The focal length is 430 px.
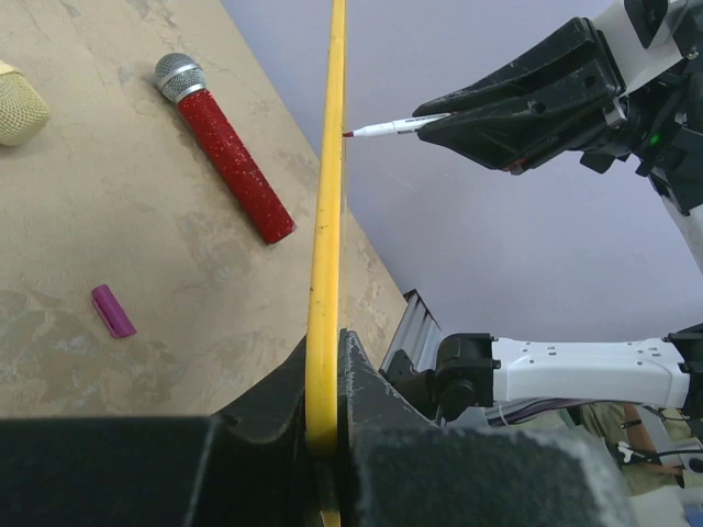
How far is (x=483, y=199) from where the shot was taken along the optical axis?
0.730 m

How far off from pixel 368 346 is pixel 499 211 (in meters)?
0.331

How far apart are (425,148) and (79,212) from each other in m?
0.543

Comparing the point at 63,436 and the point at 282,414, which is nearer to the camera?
the point at 63,436

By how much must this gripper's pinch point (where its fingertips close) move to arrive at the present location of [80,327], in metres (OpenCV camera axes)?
(-0.181, 0.017, 0.140)

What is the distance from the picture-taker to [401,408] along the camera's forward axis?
0.266 ft

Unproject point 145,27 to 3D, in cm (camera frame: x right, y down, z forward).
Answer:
(-25.1, -28.2, 49.9)

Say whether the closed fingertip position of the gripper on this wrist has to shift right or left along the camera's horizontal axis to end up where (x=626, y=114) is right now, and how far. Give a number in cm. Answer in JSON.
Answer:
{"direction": "right", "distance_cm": 21.3}

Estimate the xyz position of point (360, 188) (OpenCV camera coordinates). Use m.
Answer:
(0.004, -0.144, 0.783)

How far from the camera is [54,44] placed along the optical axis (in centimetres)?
37.7

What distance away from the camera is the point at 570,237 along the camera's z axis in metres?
0.711

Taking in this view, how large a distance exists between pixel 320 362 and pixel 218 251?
38.1 cm

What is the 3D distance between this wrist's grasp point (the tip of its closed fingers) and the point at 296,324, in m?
0.348

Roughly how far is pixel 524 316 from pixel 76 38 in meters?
0.757

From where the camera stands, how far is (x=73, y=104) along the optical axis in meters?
0.364

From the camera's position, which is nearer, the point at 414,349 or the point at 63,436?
the point at 63,436

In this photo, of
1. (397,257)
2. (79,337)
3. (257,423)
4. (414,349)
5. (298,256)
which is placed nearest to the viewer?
(257,423)

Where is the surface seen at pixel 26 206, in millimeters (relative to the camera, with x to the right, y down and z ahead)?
(-231, -42, 294)

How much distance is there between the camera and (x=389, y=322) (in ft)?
2.285

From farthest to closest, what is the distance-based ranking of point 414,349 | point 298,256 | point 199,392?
point 414,349
point 298,256
point 199,392

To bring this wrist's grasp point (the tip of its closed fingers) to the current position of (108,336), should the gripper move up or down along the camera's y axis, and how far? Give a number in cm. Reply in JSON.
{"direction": "down", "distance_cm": 2.5}

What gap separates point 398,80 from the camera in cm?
70.4

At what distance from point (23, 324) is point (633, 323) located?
0.832m

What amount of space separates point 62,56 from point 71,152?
107 millimetres

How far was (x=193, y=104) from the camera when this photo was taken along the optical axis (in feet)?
1.500

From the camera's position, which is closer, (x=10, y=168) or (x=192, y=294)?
(x=10, y=168)

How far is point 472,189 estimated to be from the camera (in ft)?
2.395
